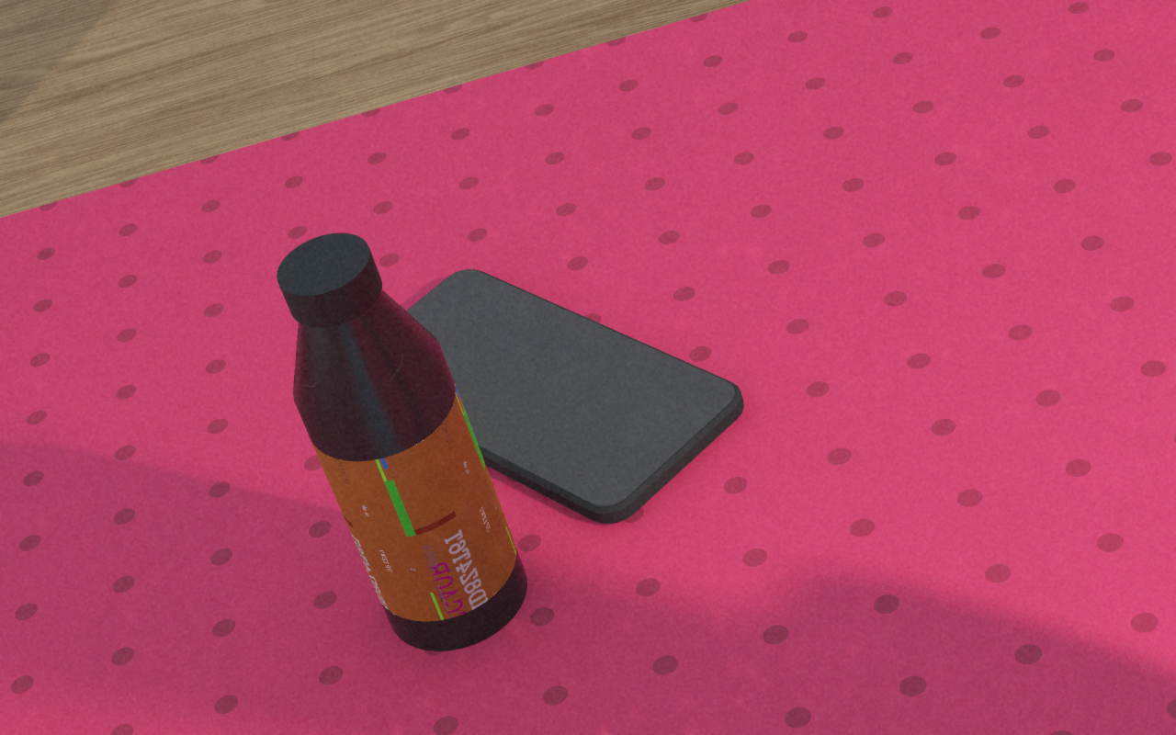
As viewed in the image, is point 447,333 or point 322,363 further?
point 447,333

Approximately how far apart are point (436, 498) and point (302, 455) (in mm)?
150

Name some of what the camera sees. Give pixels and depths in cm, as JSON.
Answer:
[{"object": "phone", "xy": [571, 396], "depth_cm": 94.4}]

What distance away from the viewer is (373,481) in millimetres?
824

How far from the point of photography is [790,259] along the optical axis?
3.235ft

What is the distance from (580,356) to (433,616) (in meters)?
0.139

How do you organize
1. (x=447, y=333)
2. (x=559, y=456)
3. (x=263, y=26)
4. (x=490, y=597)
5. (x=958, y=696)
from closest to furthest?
(x=958, y=696), (x=490, y=597), (x=559, y=456), (x=447, y=333), (x=263, y=26)

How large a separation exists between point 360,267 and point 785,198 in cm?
27.0

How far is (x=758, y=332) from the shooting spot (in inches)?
37.74

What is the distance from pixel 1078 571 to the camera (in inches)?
32.66

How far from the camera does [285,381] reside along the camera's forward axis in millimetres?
1007

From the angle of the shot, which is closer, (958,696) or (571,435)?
(958,696)

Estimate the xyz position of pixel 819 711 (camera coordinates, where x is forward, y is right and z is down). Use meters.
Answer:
(0.813, 0.072, 0.108)

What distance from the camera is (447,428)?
826 mm

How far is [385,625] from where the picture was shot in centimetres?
89.1

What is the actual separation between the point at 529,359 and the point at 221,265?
0.574ft

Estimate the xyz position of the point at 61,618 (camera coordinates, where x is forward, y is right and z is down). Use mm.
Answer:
(935, -190, 90)

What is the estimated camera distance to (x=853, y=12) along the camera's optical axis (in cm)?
110.1
